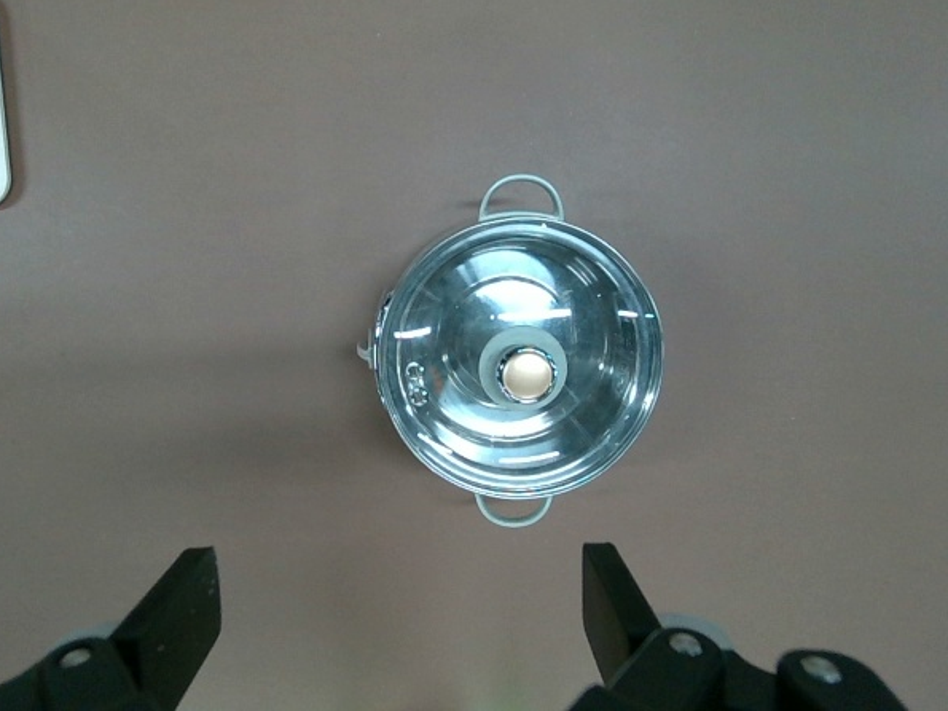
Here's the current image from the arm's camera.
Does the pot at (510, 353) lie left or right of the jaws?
right
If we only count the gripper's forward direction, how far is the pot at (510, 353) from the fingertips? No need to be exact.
0.31 m
